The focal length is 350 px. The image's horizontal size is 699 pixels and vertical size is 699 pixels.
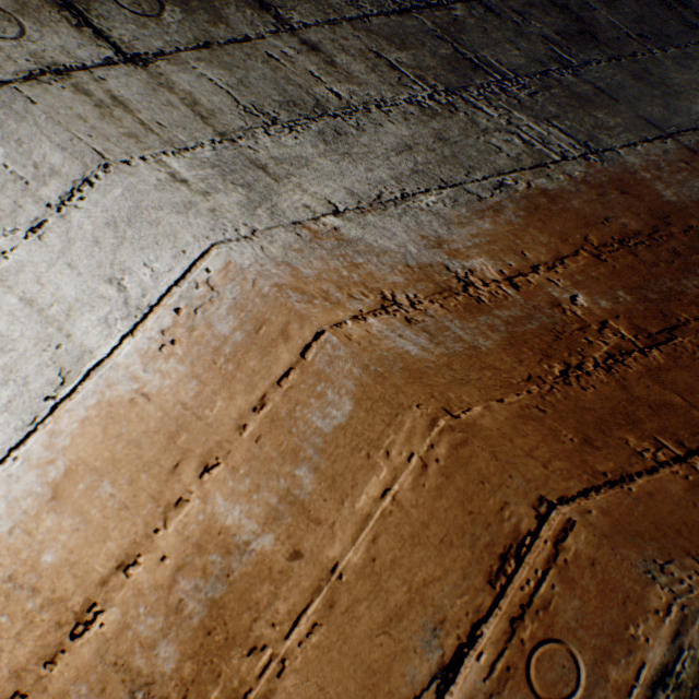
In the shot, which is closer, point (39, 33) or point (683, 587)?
point (683, 587)

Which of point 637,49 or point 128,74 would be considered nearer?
point 128,74

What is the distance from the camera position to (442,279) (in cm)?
86

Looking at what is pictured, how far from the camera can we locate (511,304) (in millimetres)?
860

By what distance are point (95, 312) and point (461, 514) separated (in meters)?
0.93

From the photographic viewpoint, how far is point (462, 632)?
2.35 feet

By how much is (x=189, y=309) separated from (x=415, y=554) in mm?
731

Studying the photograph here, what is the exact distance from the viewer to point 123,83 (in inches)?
35.0

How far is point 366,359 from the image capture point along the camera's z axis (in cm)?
81

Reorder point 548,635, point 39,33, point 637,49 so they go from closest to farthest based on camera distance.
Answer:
point 548,635
point 39,33
point 637,49

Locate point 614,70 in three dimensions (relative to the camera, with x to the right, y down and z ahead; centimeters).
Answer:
(78, -82, 102)

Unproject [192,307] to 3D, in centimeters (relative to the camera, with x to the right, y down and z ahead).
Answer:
(-36, -10, 80)

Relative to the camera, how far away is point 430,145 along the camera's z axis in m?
0.93

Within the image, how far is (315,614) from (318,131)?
1122 millimetres

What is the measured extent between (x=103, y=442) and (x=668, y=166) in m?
1.59

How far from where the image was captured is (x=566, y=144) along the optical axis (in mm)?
962

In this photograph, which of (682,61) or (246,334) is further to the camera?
(682,61)

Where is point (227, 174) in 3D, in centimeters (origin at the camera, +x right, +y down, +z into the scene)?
(-30, -44, 87)

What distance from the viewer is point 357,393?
0.79 metres

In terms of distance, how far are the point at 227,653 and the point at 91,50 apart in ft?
4.67

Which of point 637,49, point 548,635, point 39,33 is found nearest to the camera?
point 548,635

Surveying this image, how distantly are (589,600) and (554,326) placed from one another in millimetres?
602

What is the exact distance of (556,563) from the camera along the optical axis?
0.75m
